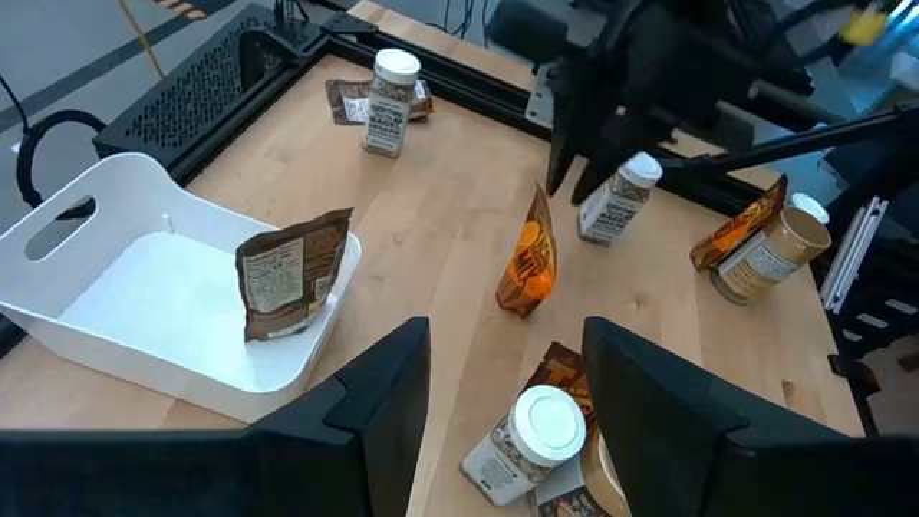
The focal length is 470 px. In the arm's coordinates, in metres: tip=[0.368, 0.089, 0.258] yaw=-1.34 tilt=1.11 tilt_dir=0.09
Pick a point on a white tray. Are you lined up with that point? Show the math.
White tray: at (86, 201)
Going straight down, the gripper lands: below the image
Error right in the image: about -0.238 m
Error up in the image: about 0.195 m
Image right, in the arm's axes = (cos(yaw), sin(yaw)) = (cos(-1.34), sin(-1.34)) = (0.229, -0.973)
Image up, in the arm's axes = (-sin(yaw), cos(yaw)) = (0.973, 0.229)
Move = error right * image right + error up * image up = -0.238 * (0.229, -0.973) + 0.195 * (0.973, 0.229) = (0.135, 0.276) m
Target = tip + move = (0.368, 0.089) + (0.135, 0.276) = (0.503, 0.365) m
Length of the move = sqrt(0.135^2 + 0.276^2) = 0.307 m
Lined up (within 0.02 m)? 0.307 >= 0.02, so no
